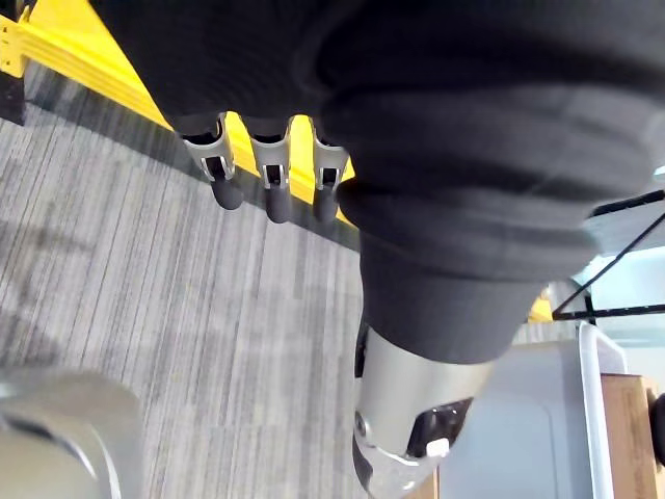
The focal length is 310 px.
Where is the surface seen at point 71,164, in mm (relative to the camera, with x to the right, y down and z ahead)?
(-445, -159, 527)

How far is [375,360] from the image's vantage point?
0.097m

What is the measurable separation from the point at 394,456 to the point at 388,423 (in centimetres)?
1.4

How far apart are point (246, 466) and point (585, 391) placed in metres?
0.655

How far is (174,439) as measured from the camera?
21.32 inches

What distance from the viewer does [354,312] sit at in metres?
0.889

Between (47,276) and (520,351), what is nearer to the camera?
(47,276)

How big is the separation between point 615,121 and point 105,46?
537 mm

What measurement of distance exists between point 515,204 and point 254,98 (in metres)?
0.067

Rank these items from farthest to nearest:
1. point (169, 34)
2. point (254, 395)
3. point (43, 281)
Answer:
point (254, 395), point (43, 281), point (169, 34)

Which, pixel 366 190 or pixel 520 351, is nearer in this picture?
pixel 366 190

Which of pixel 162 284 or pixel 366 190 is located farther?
pixel 162 284

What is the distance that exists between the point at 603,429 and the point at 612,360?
0.611 ft

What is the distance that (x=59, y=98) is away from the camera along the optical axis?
1.747ft

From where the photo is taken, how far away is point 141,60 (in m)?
0.077

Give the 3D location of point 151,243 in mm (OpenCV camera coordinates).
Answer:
(-344, -30, 582)

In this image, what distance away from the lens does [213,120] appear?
0.358 ft

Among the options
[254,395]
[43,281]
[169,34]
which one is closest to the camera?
[169,34]

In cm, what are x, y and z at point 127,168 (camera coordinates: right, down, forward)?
(-38.8, -16.7, 58.2)

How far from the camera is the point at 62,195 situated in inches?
20.10

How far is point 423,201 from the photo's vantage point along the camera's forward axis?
0.214 feet

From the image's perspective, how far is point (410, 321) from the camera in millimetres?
82

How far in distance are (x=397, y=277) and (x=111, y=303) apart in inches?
23.50
